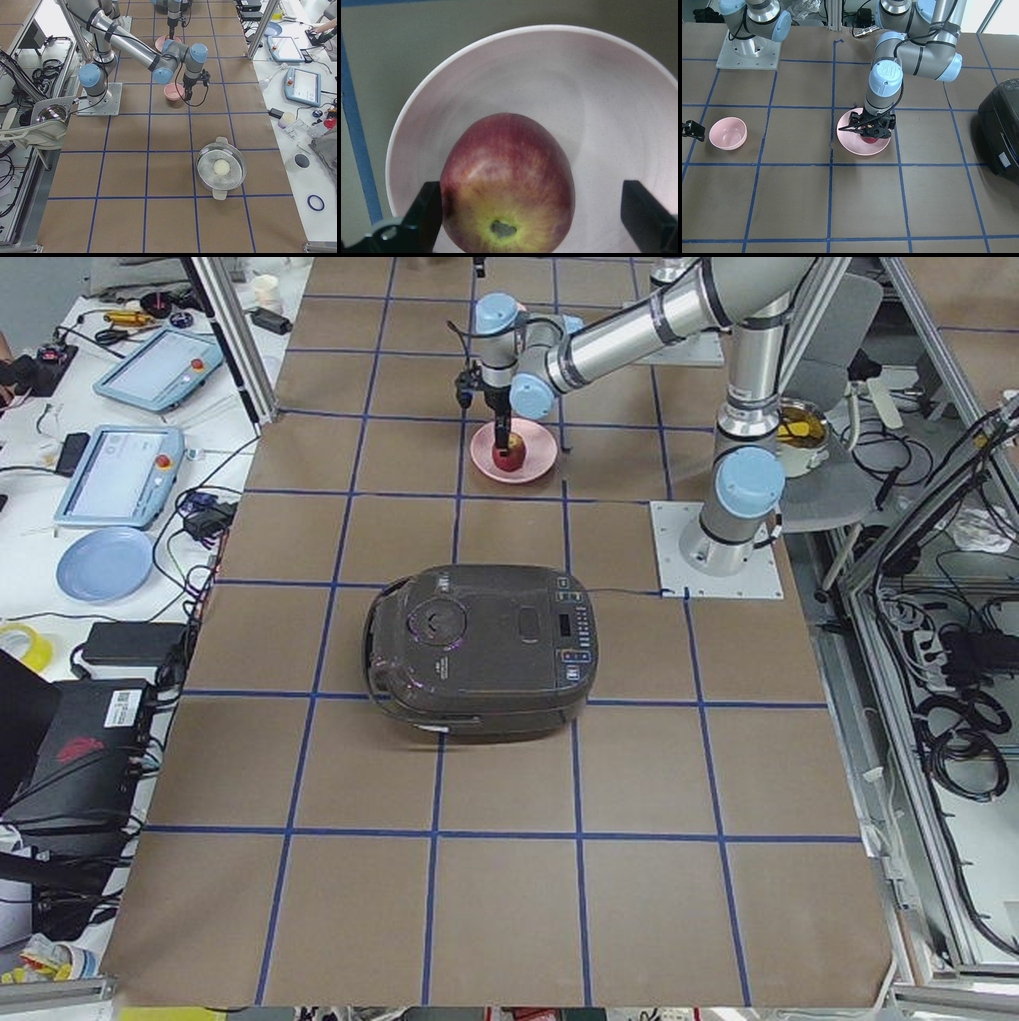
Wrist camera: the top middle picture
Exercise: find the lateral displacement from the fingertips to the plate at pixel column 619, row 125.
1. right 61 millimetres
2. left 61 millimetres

1. right 61 millimetres

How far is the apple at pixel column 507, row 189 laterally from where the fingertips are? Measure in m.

left 0.012 metres

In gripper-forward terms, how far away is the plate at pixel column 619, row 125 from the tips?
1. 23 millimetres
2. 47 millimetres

2. 47 millimetres

